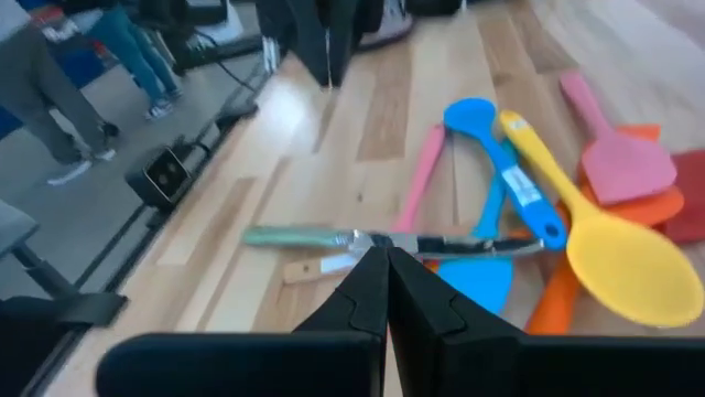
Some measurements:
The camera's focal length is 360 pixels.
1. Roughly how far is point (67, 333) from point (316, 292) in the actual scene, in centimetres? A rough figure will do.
approximately 20 cm
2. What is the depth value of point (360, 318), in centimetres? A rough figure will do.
approximately 6 cm
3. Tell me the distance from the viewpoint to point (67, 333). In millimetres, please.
approximately 272 mm
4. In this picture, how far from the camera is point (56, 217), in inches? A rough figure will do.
approximately 84 in
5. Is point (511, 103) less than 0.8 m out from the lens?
yep
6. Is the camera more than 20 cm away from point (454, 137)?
yep
